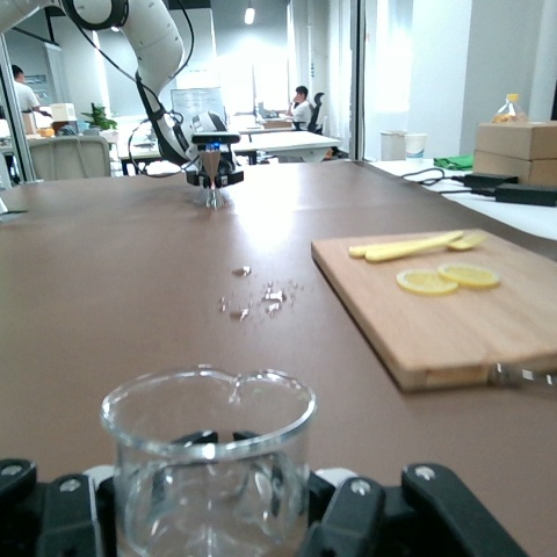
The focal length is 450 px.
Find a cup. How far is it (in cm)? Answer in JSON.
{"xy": [212, 472], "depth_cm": 10.0}
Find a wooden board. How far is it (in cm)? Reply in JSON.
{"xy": [550, 318], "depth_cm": 35.8}
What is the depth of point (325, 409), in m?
0.295
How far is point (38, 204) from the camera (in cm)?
111.8
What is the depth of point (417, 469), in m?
0.098
